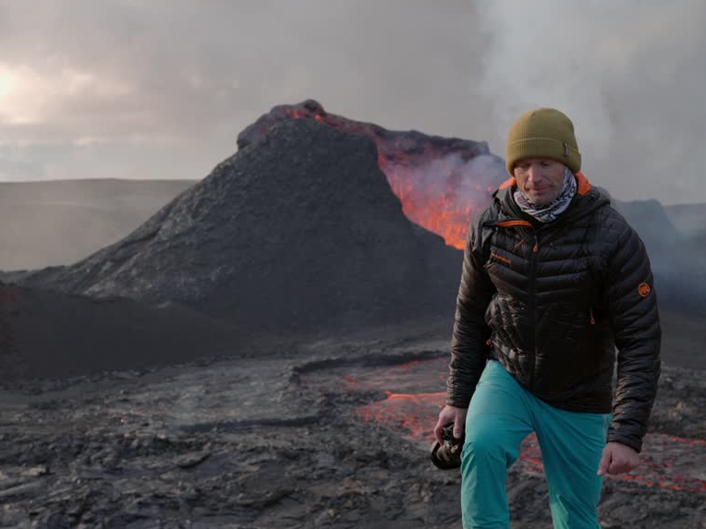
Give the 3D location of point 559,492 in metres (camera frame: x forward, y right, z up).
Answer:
(3.18, 0.83, -0.91)

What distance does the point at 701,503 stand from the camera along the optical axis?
6616mm

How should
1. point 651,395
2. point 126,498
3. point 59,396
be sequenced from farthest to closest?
point 59,396 > point 126,498 > point 651,395

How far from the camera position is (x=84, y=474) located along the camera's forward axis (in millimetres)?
7451

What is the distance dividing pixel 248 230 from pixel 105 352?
8.14 meters

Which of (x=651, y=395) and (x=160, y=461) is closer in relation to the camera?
(x=651, y=395)

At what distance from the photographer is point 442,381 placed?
13216 mm

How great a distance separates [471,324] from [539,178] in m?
0.70

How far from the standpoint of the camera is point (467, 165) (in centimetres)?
2902

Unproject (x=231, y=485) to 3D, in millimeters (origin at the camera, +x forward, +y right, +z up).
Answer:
(7254, -1095, -1994)

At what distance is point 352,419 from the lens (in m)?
10.6

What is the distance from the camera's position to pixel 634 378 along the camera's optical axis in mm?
2905

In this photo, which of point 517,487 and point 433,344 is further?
point 433,344

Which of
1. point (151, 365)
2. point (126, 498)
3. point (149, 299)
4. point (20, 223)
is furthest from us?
point (20, 223)

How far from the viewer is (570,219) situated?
117 inches

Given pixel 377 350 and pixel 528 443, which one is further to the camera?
pixel 377 350

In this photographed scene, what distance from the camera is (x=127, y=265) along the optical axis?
79.5ft

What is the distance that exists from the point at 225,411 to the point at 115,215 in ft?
203

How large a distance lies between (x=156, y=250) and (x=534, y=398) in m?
22.1

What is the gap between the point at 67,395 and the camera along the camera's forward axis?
13532 millimetres

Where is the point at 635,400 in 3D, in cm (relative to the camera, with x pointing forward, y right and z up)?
(289, 103, -49)

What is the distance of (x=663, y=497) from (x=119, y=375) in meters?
11.2

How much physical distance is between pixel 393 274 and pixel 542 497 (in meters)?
16.6
